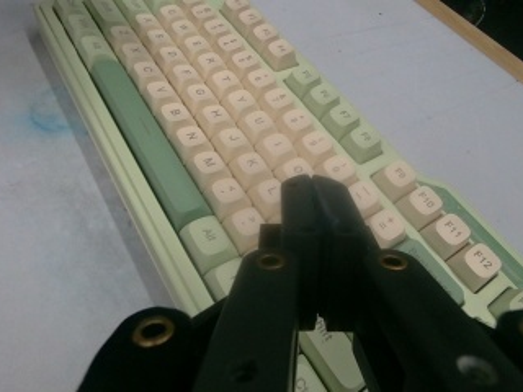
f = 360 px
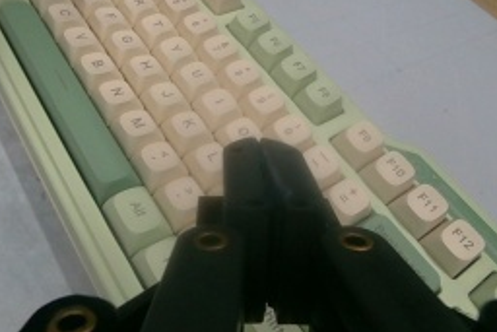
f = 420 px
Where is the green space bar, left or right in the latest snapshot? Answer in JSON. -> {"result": "left"}
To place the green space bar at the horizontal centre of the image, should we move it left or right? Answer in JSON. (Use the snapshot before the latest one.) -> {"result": "right"}
